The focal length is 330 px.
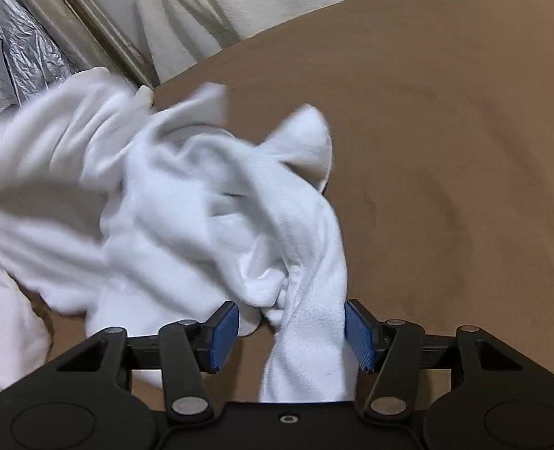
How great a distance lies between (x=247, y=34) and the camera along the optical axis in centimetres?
90.2

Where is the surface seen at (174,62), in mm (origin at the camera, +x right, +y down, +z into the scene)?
(-379, -595, 1079)

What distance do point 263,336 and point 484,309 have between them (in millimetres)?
117

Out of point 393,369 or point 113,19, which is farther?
point 113,19

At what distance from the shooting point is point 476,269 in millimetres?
146

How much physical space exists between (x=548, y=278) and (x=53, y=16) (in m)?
1.577

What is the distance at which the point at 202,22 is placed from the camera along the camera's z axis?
95.6cm

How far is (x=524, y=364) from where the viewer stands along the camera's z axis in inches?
2.33

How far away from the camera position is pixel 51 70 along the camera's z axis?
3.480ft

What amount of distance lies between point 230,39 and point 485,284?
41.67 inches

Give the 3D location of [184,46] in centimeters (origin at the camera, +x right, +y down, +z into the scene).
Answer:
(-33.3, -63.7, 103.7)

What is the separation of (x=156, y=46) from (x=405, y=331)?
1276 mm

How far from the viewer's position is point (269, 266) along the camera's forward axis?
160 mm

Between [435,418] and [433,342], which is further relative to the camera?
[433,342]

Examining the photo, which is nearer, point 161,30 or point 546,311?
point 546,311

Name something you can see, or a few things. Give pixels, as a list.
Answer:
- brown bedsheet [496,146]
- crumpled white cotton garment [202,209]

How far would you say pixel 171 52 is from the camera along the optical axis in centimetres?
105.3

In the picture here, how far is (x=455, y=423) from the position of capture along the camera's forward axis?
45 millimetres
